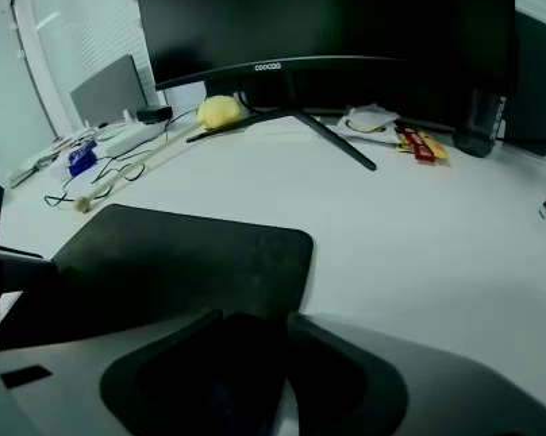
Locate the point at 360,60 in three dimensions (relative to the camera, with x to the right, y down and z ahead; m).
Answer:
(0.108, -0.190, 0.203)

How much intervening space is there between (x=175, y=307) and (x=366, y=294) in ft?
0.401

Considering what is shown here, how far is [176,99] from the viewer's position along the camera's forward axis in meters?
0.581

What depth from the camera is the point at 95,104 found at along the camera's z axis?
720 millimetres

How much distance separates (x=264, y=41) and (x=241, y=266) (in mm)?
305

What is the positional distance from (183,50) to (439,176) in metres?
0.462

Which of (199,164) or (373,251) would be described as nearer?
(373,251)

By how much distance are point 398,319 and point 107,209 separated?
0.308 m

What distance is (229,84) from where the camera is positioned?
42.7cm

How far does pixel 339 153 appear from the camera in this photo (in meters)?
0.264

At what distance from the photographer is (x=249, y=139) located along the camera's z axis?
0.329 meters

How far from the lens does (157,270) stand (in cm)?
13.7

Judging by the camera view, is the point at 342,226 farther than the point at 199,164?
No

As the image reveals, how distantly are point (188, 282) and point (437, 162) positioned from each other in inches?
12.74

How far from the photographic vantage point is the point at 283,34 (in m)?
0.222

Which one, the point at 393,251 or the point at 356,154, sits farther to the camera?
the point at 356,154

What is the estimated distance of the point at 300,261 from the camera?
13.8 centimetres

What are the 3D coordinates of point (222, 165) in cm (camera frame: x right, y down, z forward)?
(-6.8, -7.2, 26.6)

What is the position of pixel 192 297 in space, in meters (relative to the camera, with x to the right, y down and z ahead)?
(-0.051, 0.052, 0.120)

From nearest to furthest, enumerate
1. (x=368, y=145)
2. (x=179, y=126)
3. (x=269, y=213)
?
1. (x=269, y=213)
2. (x=368, y=145)
3. (x=179, y=126)

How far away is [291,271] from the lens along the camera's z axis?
0.433 feet

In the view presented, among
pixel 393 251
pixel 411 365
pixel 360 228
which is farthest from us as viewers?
pixel 360 228

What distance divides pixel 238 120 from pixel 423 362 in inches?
16.25
